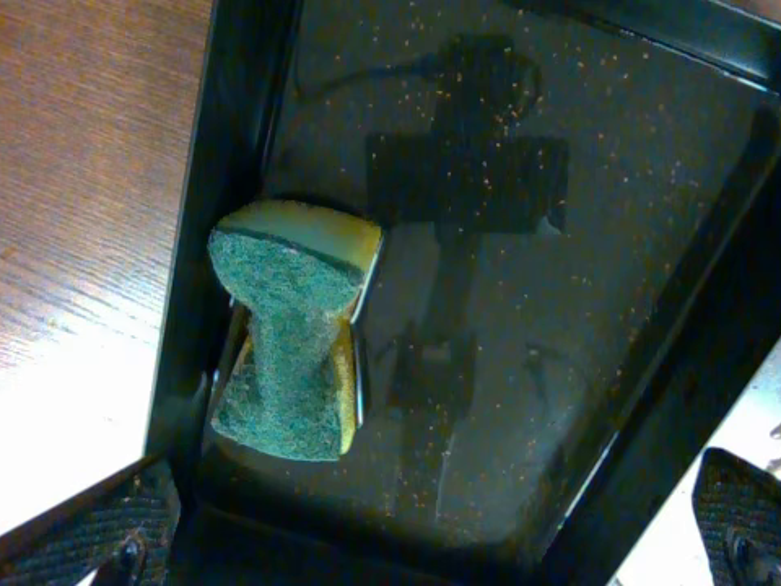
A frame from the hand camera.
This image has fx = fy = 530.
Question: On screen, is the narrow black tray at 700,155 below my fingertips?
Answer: no

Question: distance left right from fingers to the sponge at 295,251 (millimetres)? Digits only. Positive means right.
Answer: -45

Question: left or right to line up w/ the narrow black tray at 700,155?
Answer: right

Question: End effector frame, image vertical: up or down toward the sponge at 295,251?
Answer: up

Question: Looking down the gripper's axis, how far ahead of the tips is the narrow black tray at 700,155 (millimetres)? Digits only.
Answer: 116

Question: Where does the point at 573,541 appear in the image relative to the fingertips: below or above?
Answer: below

